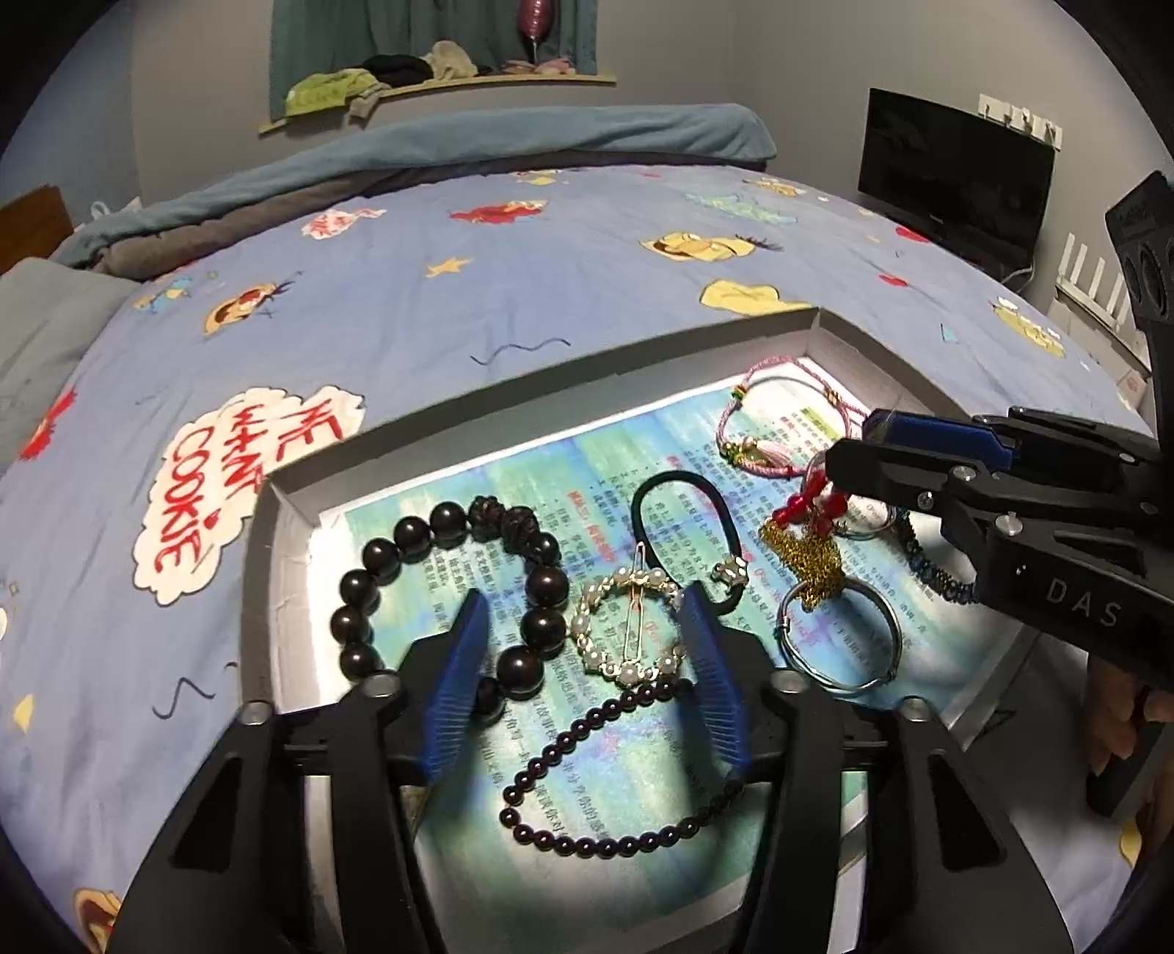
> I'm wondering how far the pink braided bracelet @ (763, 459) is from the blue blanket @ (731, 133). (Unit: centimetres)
109.7 centimeters
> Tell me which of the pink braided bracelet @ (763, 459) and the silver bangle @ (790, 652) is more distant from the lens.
the pink braided bracelet
